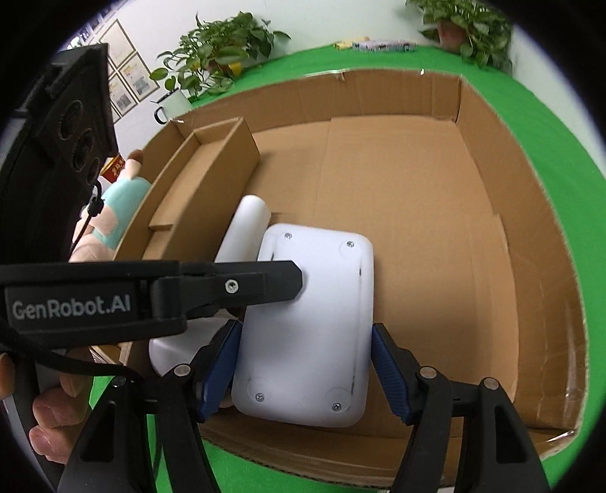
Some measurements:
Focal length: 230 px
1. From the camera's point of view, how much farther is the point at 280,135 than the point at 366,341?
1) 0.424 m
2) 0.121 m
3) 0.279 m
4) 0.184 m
4
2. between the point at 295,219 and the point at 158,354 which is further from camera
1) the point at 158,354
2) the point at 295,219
2
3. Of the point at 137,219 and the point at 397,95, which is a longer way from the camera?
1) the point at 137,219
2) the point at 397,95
2
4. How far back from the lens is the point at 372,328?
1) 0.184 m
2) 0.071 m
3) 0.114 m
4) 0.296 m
3
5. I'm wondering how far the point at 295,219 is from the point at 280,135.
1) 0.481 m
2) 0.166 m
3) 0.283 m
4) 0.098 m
2
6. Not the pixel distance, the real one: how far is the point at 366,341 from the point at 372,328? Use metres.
0.008 m
